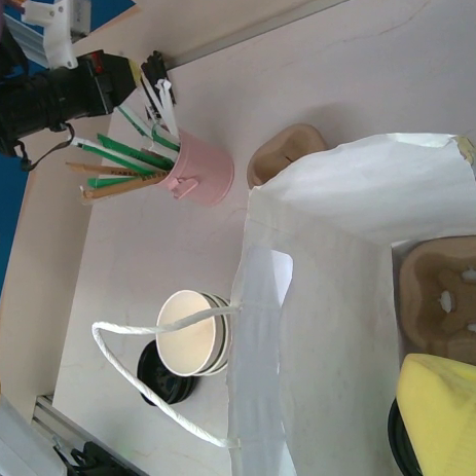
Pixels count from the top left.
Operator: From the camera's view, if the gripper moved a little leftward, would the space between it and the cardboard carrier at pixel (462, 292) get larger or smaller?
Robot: Larger
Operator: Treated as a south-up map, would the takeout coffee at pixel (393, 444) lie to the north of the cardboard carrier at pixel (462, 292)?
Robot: Yes
